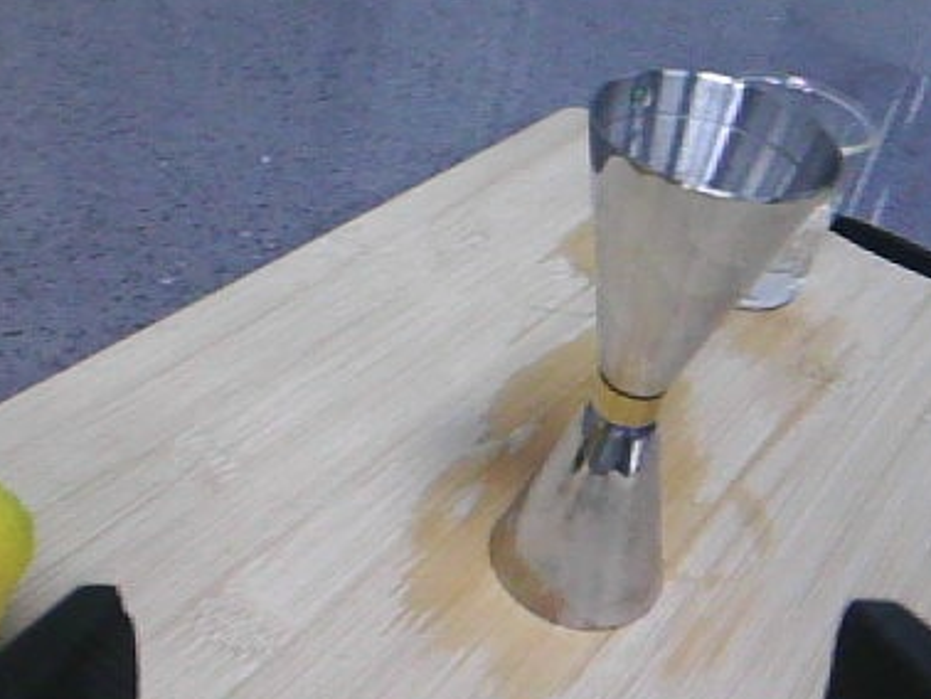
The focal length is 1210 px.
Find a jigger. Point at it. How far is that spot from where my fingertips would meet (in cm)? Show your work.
Where the fingertips would meet: pixel (487, 677), depth ≈ 11.6 cm
Jigger: pixel (713, 161), depth ≈ 23.4 cm
Ahead = object depth - fingertip depth = 23.4 - 11.6 = 11.8 cm
Right of the fingertips ≈ 4.3 cm
Down from the fingertips ≈ -6.6 cm
Distance = √(ahead² + right² + down²) = √(11.8² + 4.3² + (-6.6)²) = 14.2 cm
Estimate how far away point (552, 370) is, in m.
0.34
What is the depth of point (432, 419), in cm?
31.3
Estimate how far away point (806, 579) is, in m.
0.29
